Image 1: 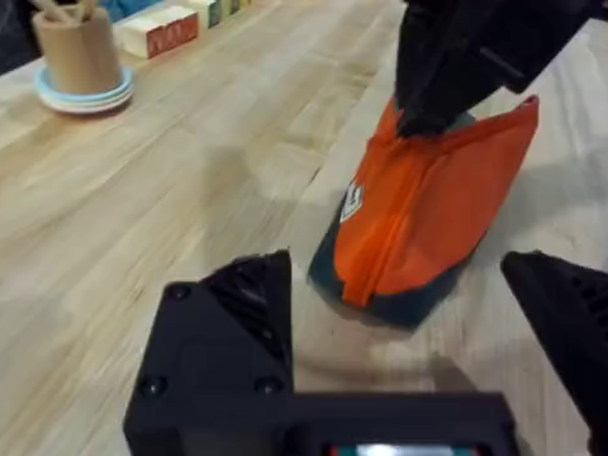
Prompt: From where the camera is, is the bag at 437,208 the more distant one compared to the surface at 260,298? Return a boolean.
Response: True

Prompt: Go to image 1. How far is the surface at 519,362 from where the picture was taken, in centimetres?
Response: 27.4 cm.

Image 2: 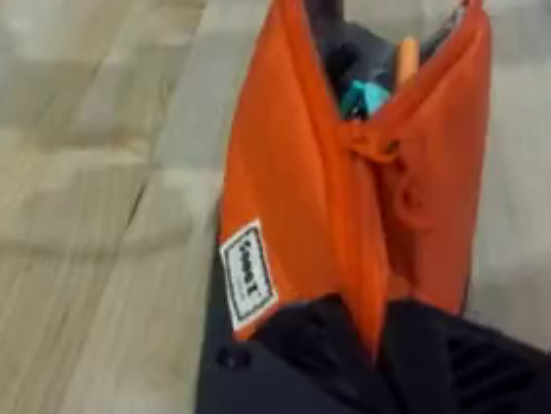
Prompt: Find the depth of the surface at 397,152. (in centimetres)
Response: 21.9 cm.

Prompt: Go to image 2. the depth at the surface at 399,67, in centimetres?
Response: 33.4 cm.

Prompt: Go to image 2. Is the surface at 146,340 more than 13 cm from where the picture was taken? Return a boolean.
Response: True

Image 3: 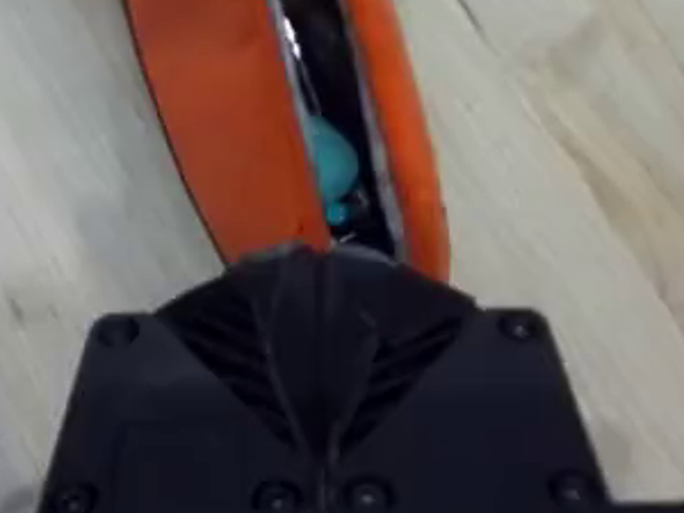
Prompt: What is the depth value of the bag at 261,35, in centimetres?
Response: 24.0 cm.

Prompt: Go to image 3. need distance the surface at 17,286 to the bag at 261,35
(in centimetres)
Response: 13.8 cm.

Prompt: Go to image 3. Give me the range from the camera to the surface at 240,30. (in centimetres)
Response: 24.5 cm.

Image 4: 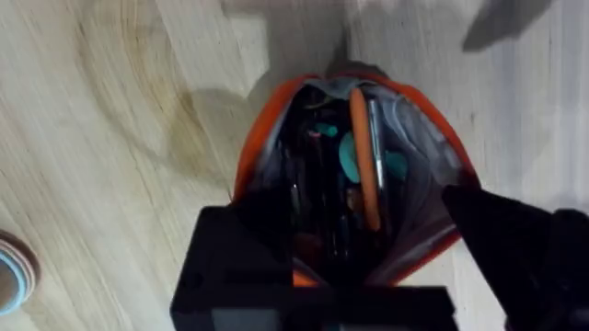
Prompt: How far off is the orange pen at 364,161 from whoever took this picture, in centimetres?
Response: 23.0 cm.

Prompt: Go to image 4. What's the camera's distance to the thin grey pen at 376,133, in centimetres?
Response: 23.0 cm.

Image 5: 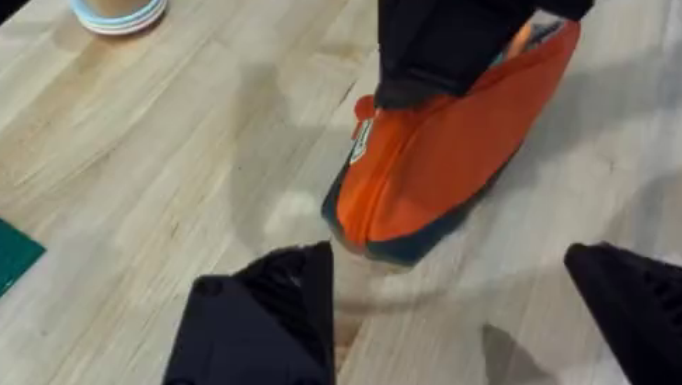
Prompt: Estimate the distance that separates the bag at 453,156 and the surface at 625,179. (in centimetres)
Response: 15.9 cm.

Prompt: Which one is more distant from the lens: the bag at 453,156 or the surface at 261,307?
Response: The bag at 453,156.

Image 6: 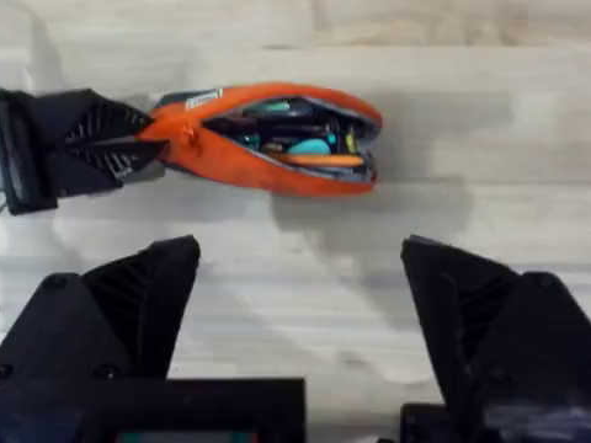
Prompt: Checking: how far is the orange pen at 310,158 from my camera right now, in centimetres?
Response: 41.6 cm.

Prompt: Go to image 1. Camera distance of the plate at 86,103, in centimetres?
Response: 38.6 cm.

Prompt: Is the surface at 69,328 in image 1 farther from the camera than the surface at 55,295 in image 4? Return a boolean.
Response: False

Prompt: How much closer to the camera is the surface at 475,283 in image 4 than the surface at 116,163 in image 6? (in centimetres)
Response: 5.7 cm.

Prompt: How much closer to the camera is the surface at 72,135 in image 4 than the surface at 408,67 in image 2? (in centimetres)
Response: 6.5 cm.

